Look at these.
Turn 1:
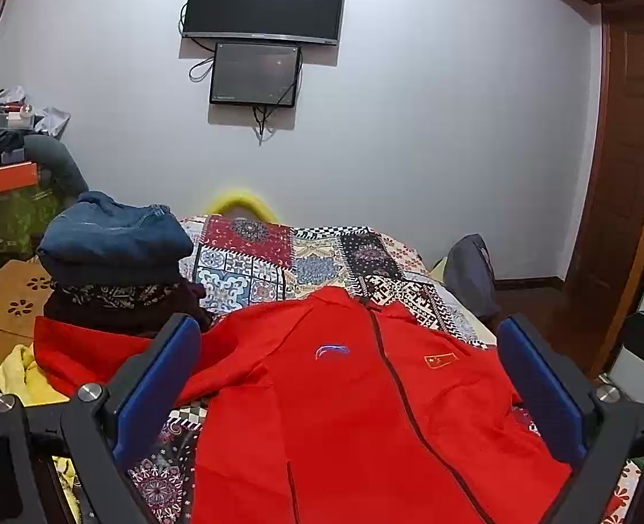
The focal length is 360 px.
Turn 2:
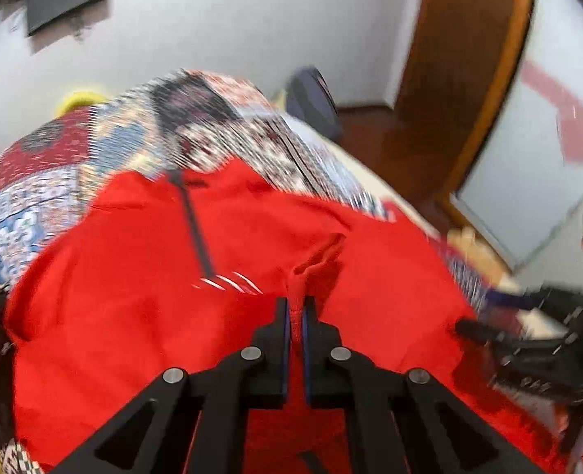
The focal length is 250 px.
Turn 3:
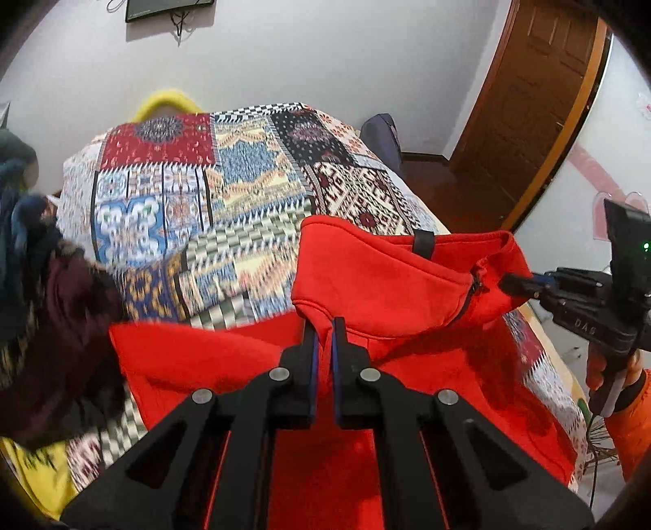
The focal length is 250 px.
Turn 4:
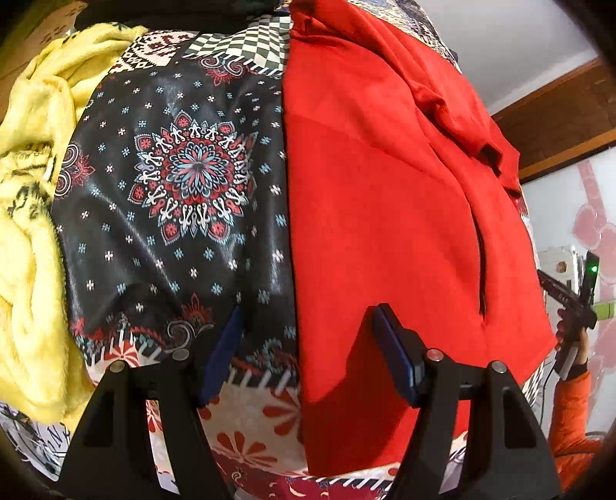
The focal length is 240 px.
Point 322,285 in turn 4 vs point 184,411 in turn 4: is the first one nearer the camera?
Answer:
nope
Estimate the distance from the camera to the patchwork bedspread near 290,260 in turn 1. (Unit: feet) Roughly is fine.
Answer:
Estimated at 3 ft.
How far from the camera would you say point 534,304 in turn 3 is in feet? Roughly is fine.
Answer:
I'd say 3 ft.
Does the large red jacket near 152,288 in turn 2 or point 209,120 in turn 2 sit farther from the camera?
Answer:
Point 209,120 in turn 2 is further away.
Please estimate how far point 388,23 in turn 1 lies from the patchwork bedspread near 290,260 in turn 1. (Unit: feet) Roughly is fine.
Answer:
About 4 ft.
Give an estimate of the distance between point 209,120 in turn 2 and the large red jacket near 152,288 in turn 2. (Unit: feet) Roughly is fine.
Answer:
Close to 1 ft.
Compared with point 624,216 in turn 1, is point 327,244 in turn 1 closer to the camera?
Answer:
yep
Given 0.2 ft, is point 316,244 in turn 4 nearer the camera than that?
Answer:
nope
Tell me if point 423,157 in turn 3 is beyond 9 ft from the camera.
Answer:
nope
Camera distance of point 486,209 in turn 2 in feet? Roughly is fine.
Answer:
3 ft.
